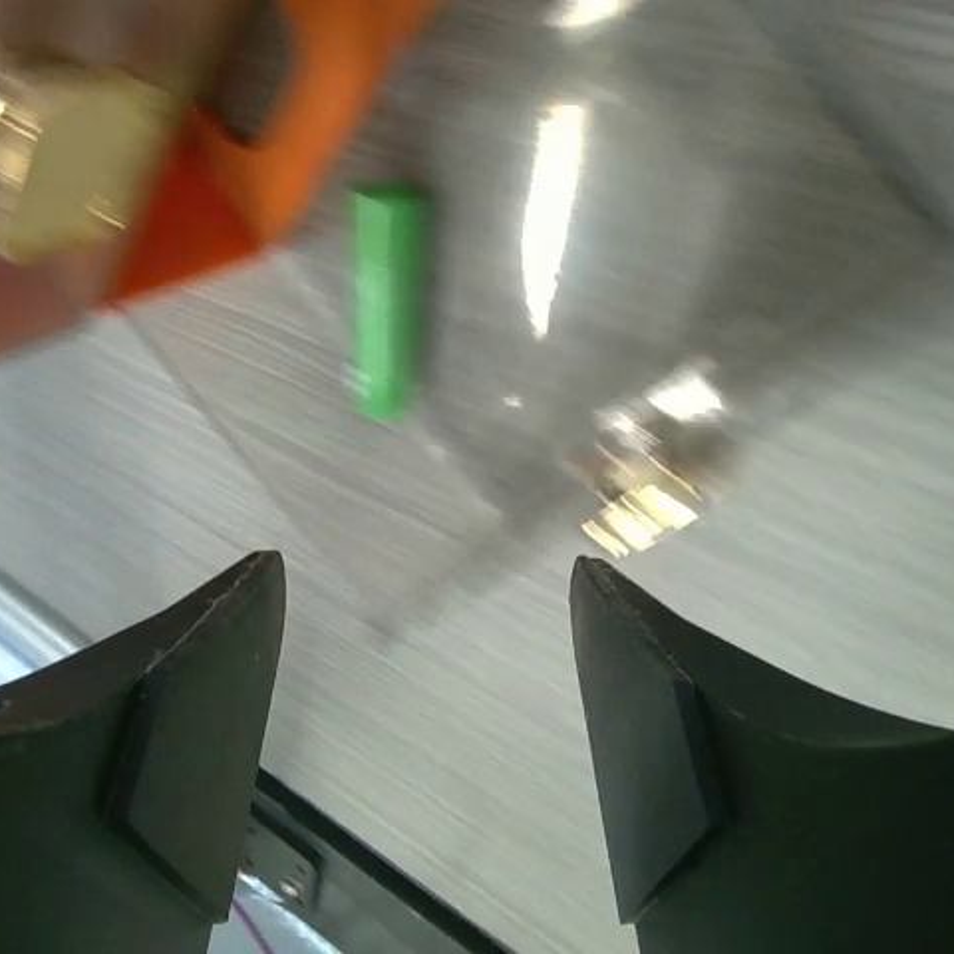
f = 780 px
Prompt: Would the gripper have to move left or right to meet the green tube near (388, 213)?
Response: left

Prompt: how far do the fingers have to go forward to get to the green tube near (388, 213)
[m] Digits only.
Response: 0.107

